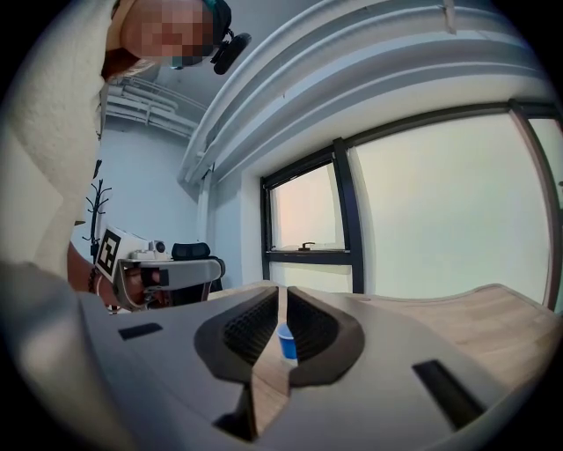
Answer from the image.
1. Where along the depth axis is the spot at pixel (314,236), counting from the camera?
110.2 centimetres
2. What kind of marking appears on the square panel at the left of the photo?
A black-and-white square marker pattern
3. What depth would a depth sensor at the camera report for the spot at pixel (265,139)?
112.6 centimetres
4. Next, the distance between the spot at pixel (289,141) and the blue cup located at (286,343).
113.2 centimetres
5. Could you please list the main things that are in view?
Gripper, blue cup, wooden surface, windows, pipes, coat stand, person
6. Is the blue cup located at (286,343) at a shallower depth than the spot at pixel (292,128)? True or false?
True
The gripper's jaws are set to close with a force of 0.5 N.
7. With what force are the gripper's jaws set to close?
The gripper's jaws are set to close with a force of 0.5 N.
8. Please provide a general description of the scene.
The photo is a wide-angle view from a gripper in an indoor room with pale walls, large dark-framed windows and pipes overhead. A small blue object is visible between the gripper's jaws, above a wooden surface. At the left, a person whose face is blurred leans into view, near some equipment.
